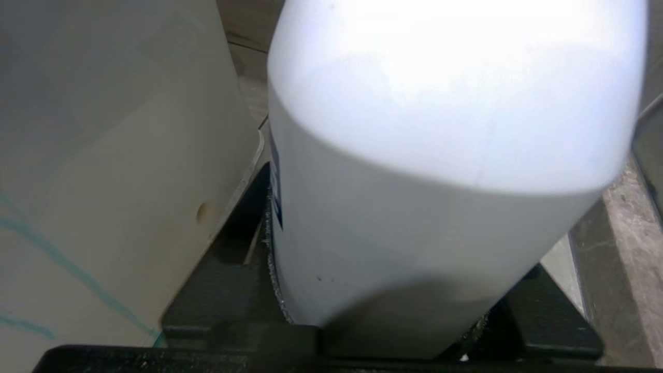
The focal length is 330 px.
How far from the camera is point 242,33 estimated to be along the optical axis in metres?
0.512

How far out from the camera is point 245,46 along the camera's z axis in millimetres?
527

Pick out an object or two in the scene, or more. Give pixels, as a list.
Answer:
- white bottle (414,156)

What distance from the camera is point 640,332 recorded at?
23.4cm

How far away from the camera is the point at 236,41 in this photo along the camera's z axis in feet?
1.714

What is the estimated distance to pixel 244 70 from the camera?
1.620ft
